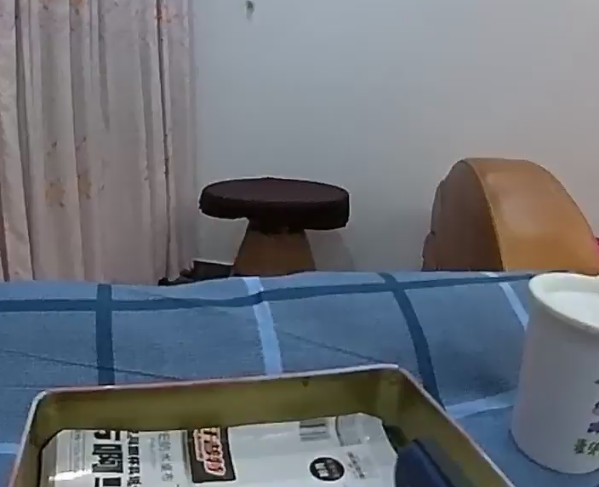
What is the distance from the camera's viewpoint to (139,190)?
2.120 m

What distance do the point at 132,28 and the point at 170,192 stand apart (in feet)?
2.572

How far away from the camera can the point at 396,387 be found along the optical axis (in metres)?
0.286

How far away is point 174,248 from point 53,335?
2.203 m

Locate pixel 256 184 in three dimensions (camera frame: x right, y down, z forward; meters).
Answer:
(-0.183, -0.257, 2.265)

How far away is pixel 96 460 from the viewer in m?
0.237

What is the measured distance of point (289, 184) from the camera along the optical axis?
2.321 m

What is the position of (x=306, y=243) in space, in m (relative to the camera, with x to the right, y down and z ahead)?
(0.031, 0.002, 2.220)

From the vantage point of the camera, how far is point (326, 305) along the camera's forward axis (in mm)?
357

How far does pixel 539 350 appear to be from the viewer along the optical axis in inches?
10.83

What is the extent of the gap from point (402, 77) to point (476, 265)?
130.7 centimetres

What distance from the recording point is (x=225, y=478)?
247 millimetres

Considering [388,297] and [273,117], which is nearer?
[388,297]

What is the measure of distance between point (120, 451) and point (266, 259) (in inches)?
74.07

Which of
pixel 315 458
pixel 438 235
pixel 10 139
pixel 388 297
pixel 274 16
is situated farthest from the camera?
pixel 274 16

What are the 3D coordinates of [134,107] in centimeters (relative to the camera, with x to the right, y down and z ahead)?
(-65.6, -57.1, 202.9)

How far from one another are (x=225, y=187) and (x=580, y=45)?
1821 mm

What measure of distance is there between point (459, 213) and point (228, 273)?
1336 mm

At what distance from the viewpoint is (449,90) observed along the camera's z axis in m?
2.321

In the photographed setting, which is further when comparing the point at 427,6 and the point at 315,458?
the point at 427,6

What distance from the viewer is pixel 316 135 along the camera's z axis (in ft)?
8.260

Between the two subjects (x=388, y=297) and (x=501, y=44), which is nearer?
(x=388, y=297)

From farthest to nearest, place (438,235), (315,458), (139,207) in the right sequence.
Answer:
1. (139,207)
2. (438,235)
3. (315,458)
